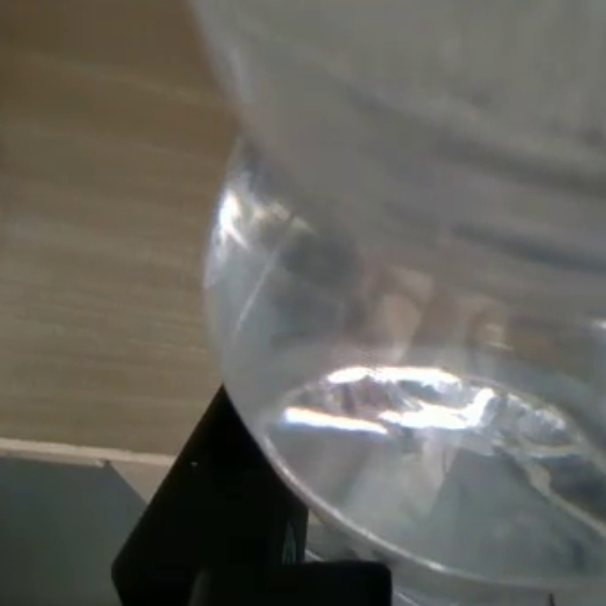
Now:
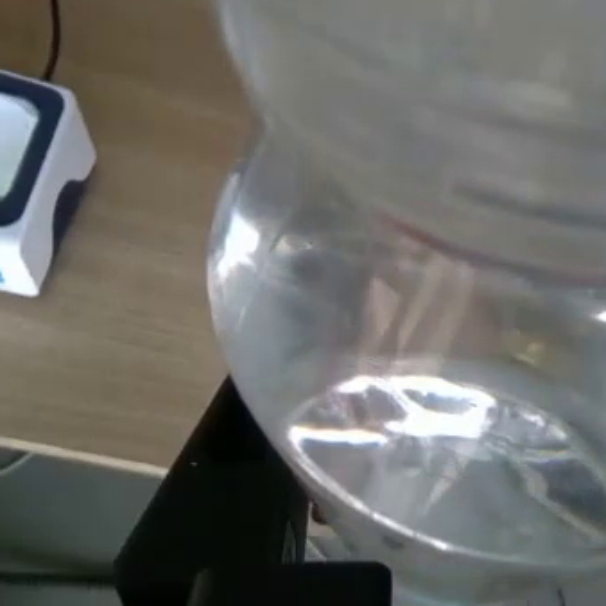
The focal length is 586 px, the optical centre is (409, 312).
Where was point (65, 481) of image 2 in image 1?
[22, 489]
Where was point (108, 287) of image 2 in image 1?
[10, 264]
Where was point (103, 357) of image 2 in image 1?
[8, 337]
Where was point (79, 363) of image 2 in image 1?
out of view
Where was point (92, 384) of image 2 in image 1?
out of view
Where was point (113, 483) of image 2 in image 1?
[74, 487]
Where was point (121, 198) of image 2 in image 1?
[20, 170]
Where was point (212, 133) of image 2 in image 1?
[119, 99]
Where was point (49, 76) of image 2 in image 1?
out of view
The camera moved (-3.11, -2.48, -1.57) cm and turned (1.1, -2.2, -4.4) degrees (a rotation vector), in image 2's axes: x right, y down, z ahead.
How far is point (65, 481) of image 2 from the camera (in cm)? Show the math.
In image 1: (22, 489)
Lens distortion: small
Corrected for the turn = (22, 489) rotated by (-1.1, 2.2, 4.4) degrees = (39, 468)
Parallax in x = 39 - 65 = -26 px
Pixels from centre = 39 - 409 = -370 px
Depth = (focal length * move right - pixels from centre * move ahead) / parallax = (586 * (-3.11) - (-370) * (-1.57)) / (-26) = (-1822.46 - 580.9) / (-26) = -2403.36 / (-26) = 92.4 cm
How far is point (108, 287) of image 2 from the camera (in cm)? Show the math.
In image 1: (10, 264)
Lens distortion: small
Corrected for the turn = (10, 264) rotated by (-1.1, 2.2, 4.4) degrees = (47, 248)
Parallax in x = 47 - 108 = -61 px
Pixels from centre = 47 - 409 = -362 px
Depth = (focal length * move right - pixels from centre * move ahead) / parallax = (586 * (-3.11) - (-362) * (-1.57)) / (-61) = (-1822.46 - 568.34) / (-61) = -2390.8 / (-61) = 39.2 cm
